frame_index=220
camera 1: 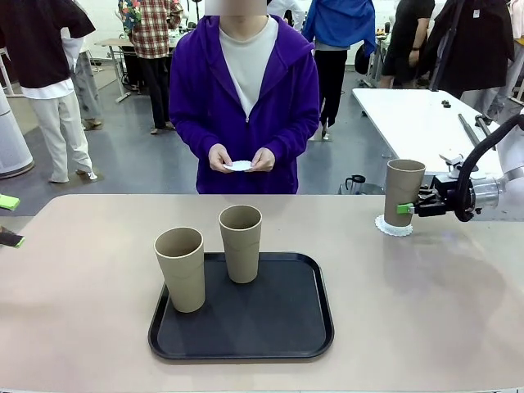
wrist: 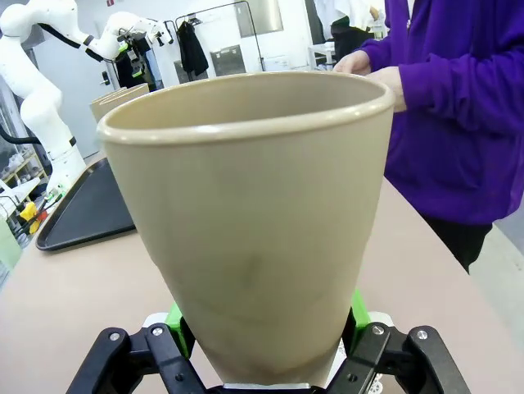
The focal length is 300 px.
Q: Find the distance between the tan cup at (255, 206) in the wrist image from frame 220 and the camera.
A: 6.0 cm.
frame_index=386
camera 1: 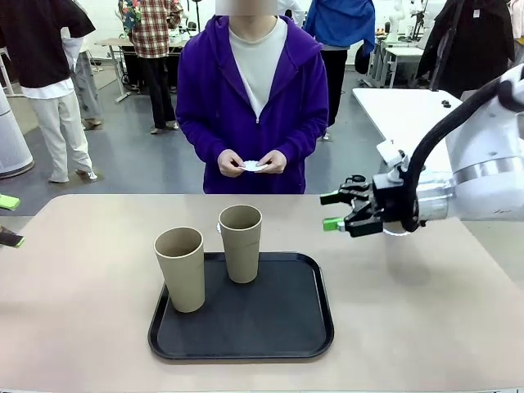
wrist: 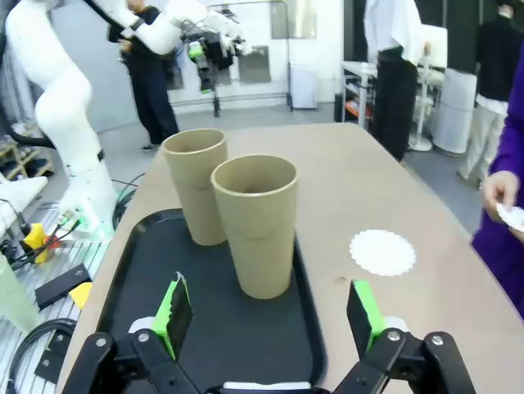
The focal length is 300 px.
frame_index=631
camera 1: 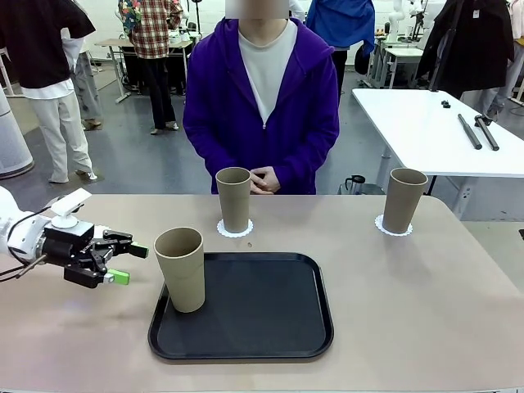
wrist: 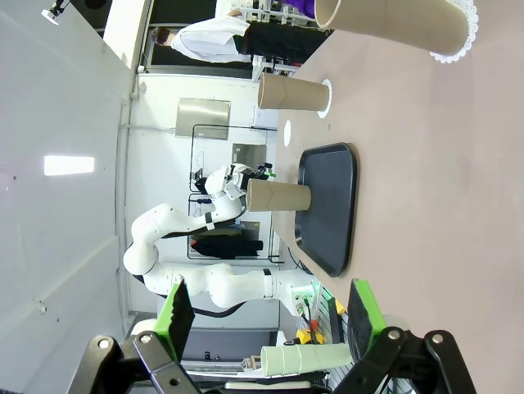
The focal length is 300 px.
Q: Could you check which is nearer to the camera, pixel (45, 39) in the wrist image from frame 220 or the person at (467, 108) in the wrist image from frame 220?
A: The person at (467, 108) in the wrist image from frame 220.
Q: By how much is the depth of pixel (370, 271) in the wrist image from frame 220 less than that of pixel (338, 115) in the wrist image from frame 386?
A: 309.0 cm.
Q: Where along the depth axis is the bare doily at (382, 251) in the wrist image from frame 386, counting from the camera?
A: 40.9 cm.
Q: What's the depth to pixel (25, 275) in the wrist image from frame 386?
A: 57.1 cm.
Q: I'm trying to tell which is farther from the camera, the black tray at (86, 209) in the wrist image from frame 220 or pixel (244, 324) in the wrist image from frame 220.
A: The black tray at (86, 209) in the wrist image from frame 220.
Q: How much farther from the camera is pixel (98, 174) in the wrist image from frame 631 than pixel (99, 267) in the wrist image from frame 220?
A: 288.4 cm.
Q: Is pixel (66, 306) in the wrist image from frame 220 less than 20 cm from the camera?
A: No.
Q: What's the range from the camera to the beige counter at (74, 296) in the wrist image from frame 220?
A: 29.0 cm.
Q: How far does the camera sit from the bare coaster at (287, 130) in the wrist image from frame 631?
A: 103.0 cm.
